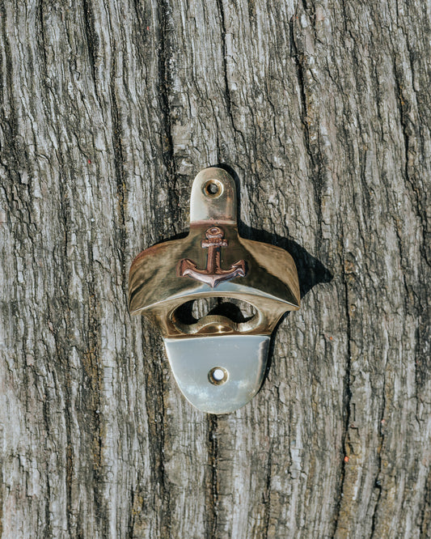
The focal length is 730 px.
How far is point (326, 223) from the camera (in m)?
0.330
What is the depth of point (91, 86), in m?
0.322
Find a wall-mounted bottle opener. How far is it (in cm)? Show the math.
Position in the image: (213, 272)
Endpoints: (209, 170), (221, 413)
Span in pixels = √((221 − 209)² + (413 − 170)²) = 243 px
Real span ≈ 10.4 cm
Distance from the camera = focal length × real span / span in pixels = 730 × 10.4 / 243 = 31.2 cm
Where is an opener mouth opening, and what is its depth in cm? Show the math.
Position in the image: (216, 316)
Endpoints: (171, 317), (260, 316)
Span in pixels = √((260 − 171)² + (317 − 316)²) = 89 px
Real span ≈ 4.0 cm
Distance from the camera = focal length × real span / span in pixels = 730 × 4.0 / 89 = 32.8 cm
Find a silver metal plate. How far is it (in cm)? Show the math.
Position in the image: (223, 358)
Endpoints: (172, 371), (264, 368)
Span in pixels = √((264 − 172)² + (371 − 368)²) = 92 px
Real span ≈ 4.1 cm
Distance from the camera = focal length × real span / span in pixels = 730 × 4.1 / 92 = 32.5 cm
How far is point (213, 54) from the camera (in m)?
0.324
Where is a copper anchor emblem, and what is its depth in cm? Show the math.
Position in the image: (212, 261)
Endpoints: (179, 276), (226, 246)
Span in pixels = √((226 − 179)² + (276 − 246)²) = 56 px
Real span ≈ 2.3 cm
Distance from the camera = focal length × real span / span in pixels = 730 × 2.3 / 56 = 30.0 cm
